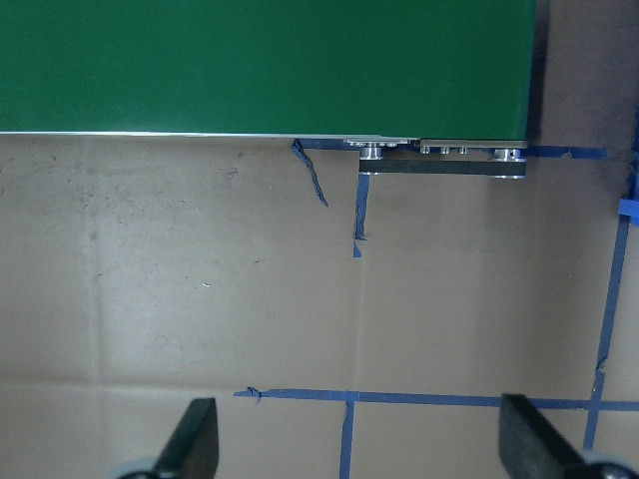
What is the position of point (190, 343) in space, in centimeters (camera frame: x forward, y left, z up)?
(44.7, 12.6, -10.0)

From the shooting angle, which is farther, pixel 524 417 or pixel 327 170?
pixel 327 170

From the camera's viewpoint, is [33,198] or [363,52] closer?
[363,52]

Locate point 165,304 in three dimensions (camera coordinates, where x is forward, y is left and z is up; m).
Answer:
(0.440, 0.148, -0.062)

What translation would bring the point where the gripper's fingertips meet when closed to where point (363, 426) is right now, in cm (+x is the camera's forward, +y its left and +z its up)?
(30.0, -3.0, -12.8)

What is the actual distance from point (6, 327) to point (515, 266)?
0.488 m

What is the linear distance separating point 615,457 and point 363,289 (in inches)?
12.21

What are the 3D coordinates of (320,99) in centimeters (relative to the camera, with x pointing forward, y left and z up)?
(33.8, 0.0, 10.2)

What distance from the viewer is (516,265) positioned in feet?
1.412

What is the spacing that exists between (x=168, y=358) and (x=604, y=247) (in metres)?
0.424

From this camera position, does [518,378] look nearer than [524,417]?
No

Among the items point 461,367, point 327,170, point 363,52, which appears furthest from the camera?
point 461,367

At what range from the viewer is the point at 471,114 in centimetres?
33.8

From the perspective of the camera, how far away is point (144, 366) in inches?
17.78

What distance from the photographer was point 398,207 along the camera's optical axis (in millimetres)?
422

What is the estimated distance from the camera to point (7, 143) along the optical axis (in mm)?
414

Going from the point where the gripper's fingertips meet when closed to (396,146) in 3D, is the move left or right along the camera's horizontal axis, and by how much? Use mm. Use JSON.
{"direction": "right", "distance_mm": 47}

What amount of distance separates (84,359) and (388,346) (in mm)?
296

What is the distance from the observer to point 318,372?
1.480ft

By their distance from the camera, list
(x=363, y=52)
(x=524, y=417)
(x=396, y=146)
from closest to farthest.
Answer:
(x=524, y=417) < (x=363, y=52) < (x=396, y=146)

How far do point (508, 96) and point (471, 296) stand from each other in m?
0.187

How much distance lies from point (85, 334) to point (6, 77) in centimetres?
23.7

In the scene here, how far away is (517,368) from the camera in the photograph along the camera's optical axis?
44.8cm

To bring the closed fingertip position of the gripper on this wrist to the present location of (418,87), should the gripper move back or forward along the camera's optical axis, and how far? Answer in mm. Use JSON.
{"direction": "forward", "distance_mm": 175}

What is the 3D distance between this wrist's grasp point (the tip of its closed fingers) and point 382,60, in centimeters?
25.6

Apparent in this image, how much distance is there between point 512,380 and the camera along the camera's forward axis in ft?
1.478

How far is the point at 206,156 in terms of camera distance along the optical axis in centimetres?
41.5
